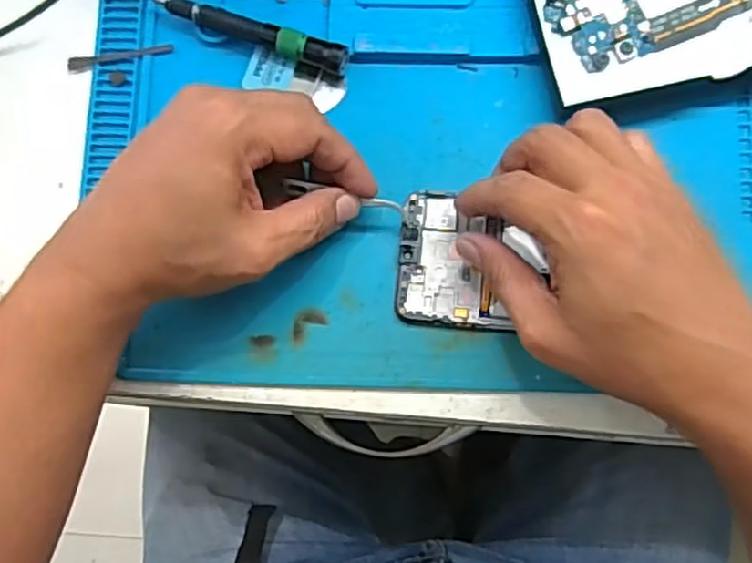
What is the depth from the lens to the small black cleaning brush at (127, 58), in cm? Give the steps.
Edge pixels: (66, 66), (174, 49)
Physical span across the line of sight ~ 6.3 cm
Span in pixels = sqrt((174 - 66)**2 + (66 - 49)**2) = 109 px
Focal length ~ 680 px
Depth = focal length * physical span / span in pixels = 680 * 6.3 / 109 = 39.3 cm
